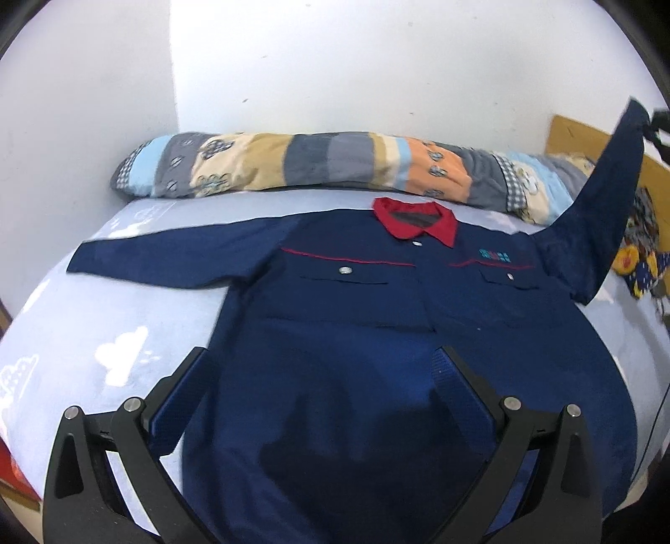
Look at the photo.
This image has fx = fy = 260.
Of the bed @ (x=105, y=335) and the point @ (x=335, y=163), which has the smaller depth? bed
Which sits closer to the camera, the shirt @ (x=356, y=335) or pixel (x=164, y=292), in this frame? shirt @ (x=356, y=335)
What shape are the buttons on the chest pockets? Round.
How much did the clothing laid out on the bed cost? I can't tell its price from the photo.
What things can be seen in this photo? A long-sleeved top lies on a bed with a pale patterned sheet, with a rolled multicoloured bundle behind it, white walls, and black gripper jaws in front.
Pixel (x=229, y=179) or pixel (x=321, y=130), which one's closer? pixel (x=229, y=179)
